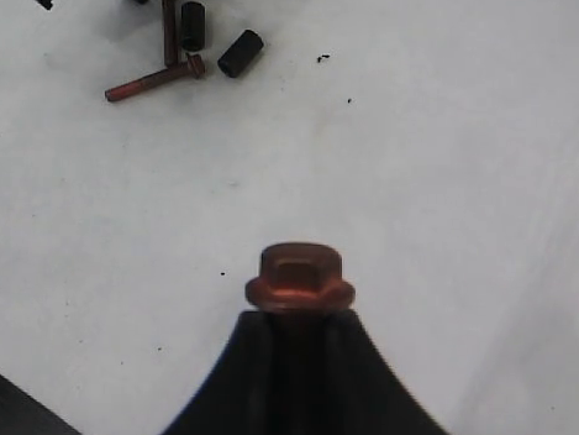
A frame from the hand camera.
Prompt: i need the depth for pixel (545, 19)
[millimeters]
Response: 430

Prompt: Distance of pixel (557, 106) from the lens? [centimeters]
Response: 40.6

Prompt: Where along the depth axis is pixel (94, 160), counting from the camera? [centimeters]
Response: 41.6

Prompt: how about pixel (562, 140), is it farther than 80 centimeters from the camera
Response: no

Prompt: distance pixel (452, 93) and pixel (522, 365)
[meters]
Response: 0.182

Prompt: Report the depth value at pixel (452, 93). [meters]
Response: 0.416

